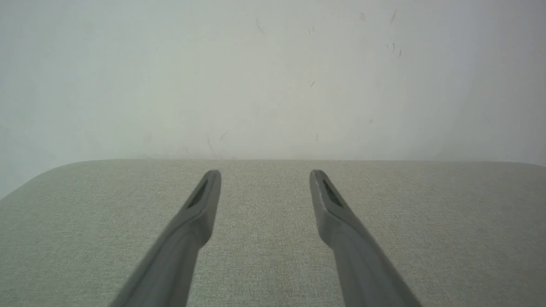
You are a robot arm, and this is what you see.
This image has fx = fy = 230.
**Question:** If I'm looking through this camera, how far away is point <497, 48>?
**Answer:** The camera sees point <497, 48> at a depth of 475 mm.

**Question:** Point <331, 50> is it farther from camera than point <356, 192>?
**Answer:** Yes.

**Question:** What's the z-distance of point <503, 185> from the camera?
**Answer:** Point <503, 185> has a depth from the camera of 366 mm.

**Question:** Which is the far one, point <312, 114> or point <53, 270>?
**Answer:** Of point <312, 114> and point <53, 270>, the one with the larger depth is point <312, 114>.

**Question:** What's the depth to point <368, 79>?
**Answer:** Point <368, 79> appears at a camera distance of 502 mm.

**Question:** How much is the distance from point <497, 48> to point <312, 114>?
**Answer:** The vector from point <497, 48> to point <312, 114> has a length of 429 mm.

